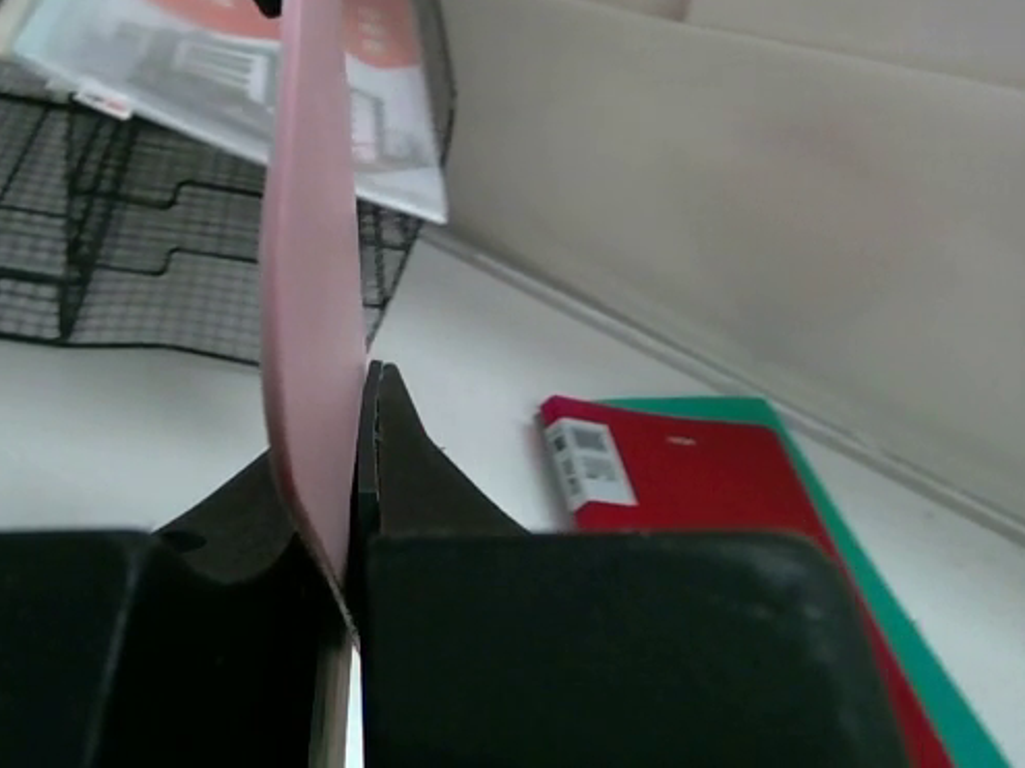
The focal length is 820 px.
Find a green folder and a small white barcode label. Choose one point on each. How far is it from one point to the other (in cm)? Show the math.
Green folder: pixel (941, 690), depth ≈ 57.7 cm
Small white barcode label: pixel (591, 473), depth ≈ 59.1 cm
Difference across the image ≈ 29.2 cm
Depth difference = 59.1 - 57.7 = 1.4 cm
Straight-line distance = √(difference across the image² + depth difference²) = √(29.2² + 1.4²) = 29.2 cm
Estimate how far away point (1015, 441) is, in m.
0.708
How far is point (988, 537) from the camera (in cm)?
70.5
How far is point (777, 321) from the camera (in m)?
0.739
